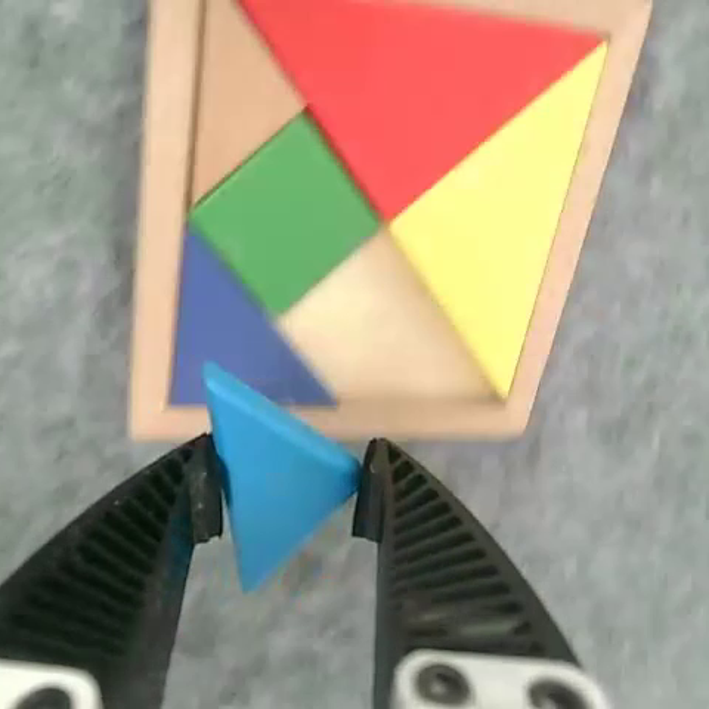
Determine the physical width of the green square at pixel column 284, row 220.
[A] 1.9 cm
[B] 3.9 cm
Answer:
[B]
